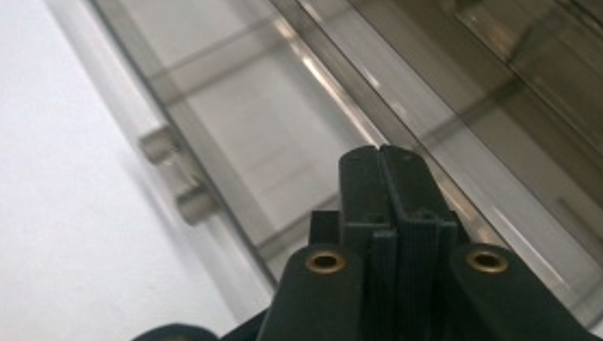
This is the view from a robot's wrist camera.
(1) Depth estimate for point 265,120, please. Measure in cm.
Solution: 18.1
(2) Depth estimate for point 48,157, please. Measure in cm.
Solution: 17.3
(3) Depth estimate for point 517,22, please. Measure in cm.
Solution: 13.6
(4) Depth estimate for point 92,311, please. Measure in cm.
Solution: 15.1
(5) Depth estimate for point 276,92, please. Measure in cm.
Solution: 18.7
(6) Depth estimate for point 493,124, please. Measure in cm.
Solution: 18.0
